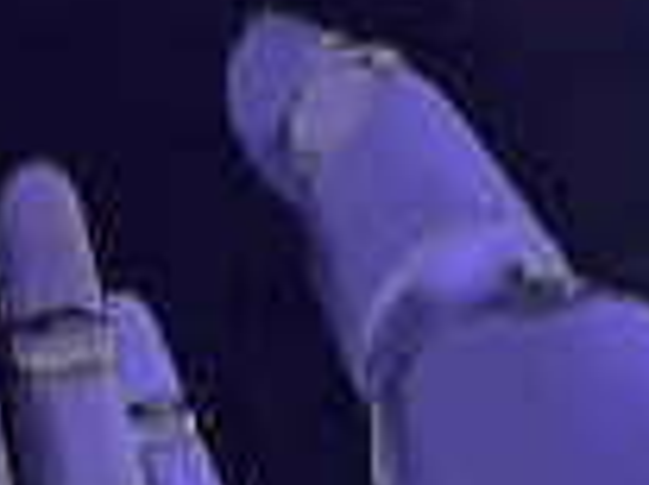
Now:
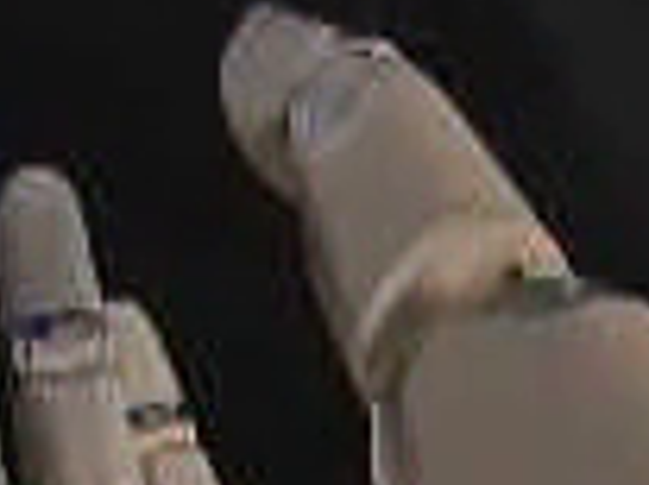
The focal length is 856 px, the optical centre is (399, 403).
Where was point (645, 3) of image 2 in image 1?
out of view
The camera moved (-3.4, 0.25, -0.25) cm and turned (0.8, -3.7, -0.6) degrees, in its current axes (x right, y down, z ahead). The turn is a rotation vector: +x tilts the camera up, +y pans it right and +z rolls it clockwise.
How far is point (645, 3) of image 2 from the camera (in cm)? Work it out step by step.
In image 1: out of view, so can't triangulate
Depth by eye ~ 86.8 cm
